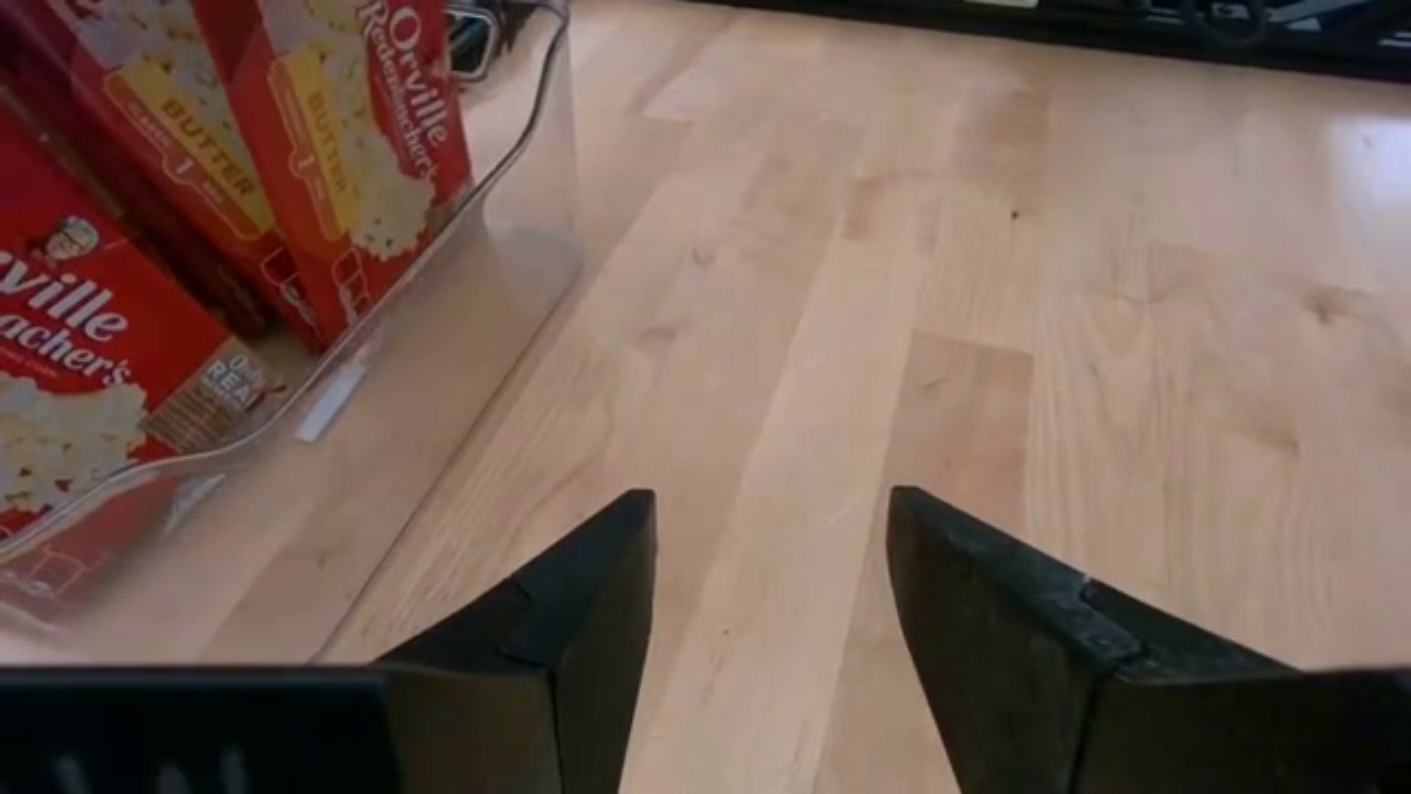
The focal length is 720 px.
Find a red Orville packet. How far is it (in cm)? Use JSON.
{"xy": [128, 54], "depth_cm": 22.4}
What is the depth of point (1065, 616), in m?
0.065
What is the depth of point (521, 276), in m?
0.323
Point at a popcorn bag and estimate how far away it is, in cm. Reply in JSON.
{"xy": [336, 65], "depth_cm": 23.1}
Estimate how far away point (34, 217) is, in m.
0.194
